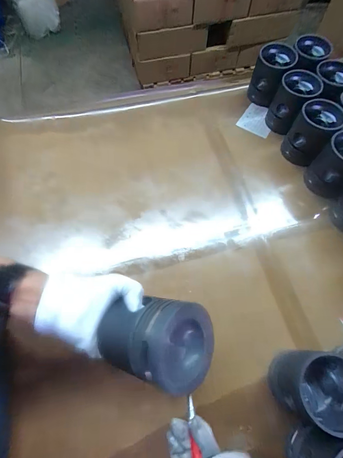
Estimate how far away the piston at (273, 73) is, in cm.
65.2
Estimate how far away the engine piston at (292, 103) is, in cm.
61.3
